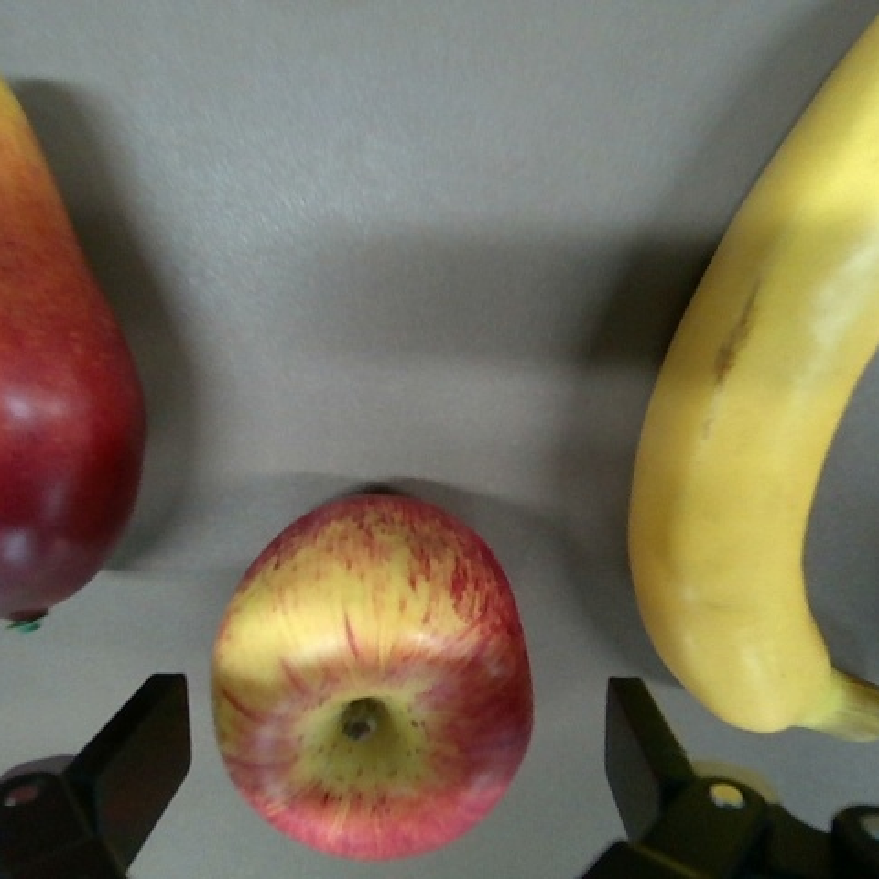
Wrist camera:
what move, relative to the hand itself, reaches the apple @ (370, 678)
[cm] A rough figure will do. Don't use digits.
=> Left: zero centimetres; up: two centimetres; back: three centimetres
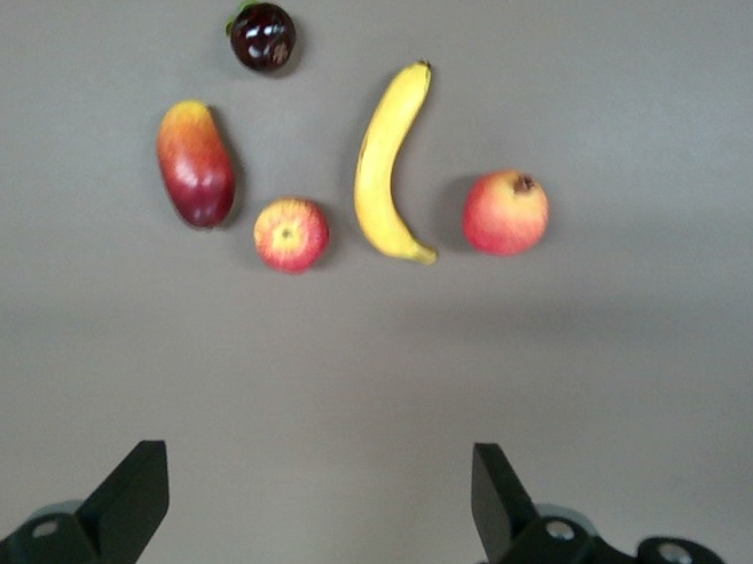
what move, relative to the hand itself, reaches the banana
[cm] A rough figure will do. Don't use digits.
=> Right: four centimetres; up: thirteen centimetres; forward: thirty-four centimetres
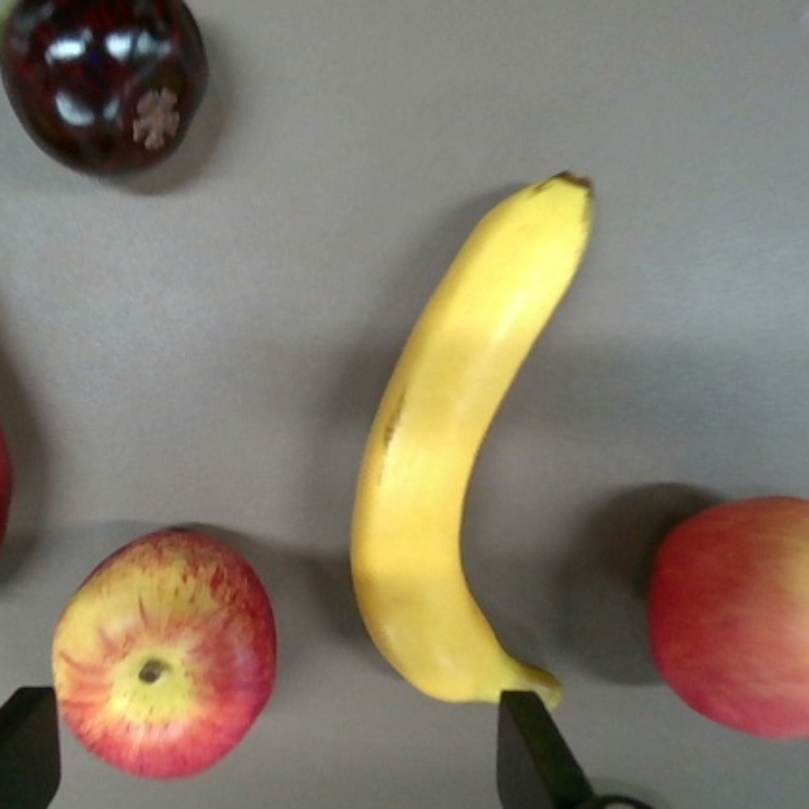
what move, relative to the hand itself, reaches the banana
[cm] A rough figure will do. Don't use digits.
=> Right: five centimetres; up: five centimetres; forward: eight centimetres
